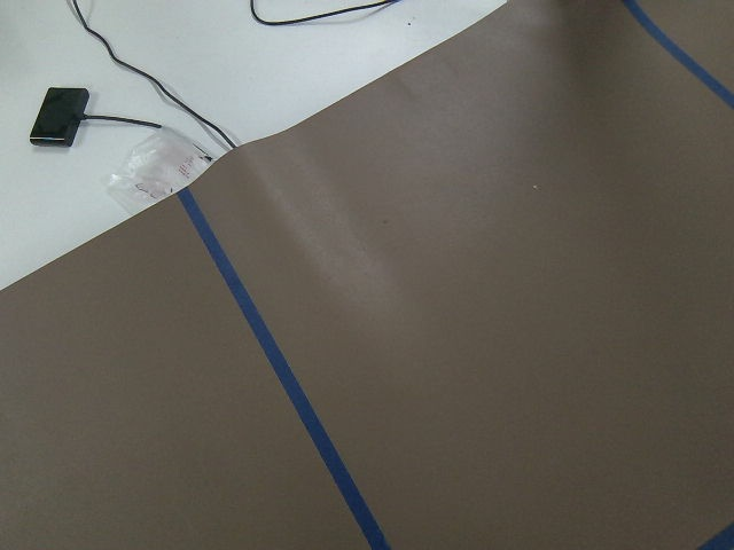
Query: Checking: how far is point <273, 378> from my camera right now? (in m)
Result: Looks like 0.369m.
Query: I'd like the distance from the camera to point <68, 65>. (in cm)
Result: Somewhere near 62.6cm.
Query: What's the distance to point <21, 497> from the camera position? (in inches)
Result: It's 13.9in away.
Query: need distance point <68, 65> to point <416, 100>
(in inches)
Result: Looks like 17.6in.
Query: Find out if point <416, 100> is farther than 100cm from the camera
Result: no
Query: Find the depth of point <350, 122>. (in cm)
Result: Roughly 43.9cm from the viewpoint.
